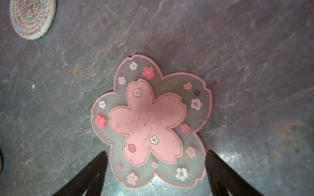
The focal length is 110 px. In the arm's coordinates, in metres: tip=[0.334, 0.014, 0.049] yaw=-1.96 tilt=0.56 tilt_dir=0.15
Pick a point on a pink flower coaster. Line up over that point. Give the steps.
Pink flower coaster: at (149, 122)
Where the gripper would land: (163, 141)
Gap right in the picture ≈ -0.017 m
Gap up in the picture ≈ 0.020 m
Picture right, in the arm's axes = (cos(yaw), sin(yaw)) = (cos(-1.96), sin(-1.96)) = (-0.379, -0.925)
Picture up, in the arm's axes = (-sin(yaw), cos(yaw)) = (0.925, -0.379)
Move = gap right × picture right + gap up × picture up = -0.017 × (-0.379, -0.925) + 0.020 × (0.925, -0.379) = (0.025, 0.008) m
Goal = tip + move = (0.334, 0.014) + (0.025, 0.008) = (0.359, 0.022) m
Length of the move = √(0.025² + 0.008²) = 0.026 m
Lined up already (within 0.02 m)? 0.026 ≥ 0.02, so no
